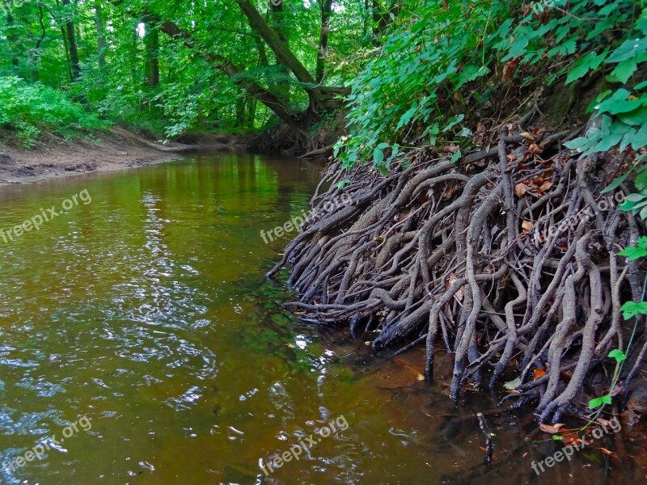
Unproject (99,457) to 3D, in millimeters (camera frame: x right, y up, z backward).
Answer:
(-1126, -1085, -2141)

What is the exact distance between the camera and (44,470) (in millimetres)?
2057

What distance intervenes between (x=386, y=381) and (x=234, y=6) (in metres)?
15.1

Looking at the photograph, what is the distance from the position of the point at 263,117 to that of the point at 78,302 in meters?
30.4

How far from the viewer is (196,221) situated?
288 inches

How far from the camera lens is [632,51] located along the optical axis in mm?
2119

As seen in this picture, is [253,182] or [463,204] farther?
[253,182]

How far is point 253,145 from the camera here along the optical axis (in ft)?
87.7

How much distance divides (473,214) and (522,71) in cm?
137

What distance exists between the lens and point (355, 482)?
201cm

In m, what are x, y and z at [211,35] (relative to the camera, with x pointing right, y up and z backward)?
(-3.61, 6.68, -13.70)

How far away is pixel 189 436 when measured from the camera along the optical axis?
2.29m

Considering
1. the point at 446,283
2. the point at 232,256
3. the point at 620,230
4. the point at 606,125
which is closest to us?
the point at 606,125

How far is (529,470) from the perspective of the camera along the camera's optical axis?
2.06 m

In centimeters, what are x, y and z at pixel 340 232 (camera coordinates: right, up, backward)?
(20, 11, -482)

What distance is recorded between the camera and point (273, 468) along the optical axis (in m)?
2.09

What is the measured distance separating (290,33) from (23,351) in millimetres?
18154

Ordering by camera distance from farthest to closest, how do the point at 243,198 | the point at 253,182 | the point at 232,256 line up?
the point at 253,182
the point at 243,198
the point at 232,256

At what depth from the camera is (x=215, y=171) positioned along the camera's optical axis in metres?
14.9

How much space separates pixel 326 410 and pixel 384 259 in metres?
1.67

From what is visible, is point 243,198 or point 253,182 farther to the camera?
point 253,182

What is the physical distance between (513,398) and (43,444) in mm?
2641

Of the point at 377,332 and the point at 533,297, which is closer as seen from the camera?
the point at 533,297
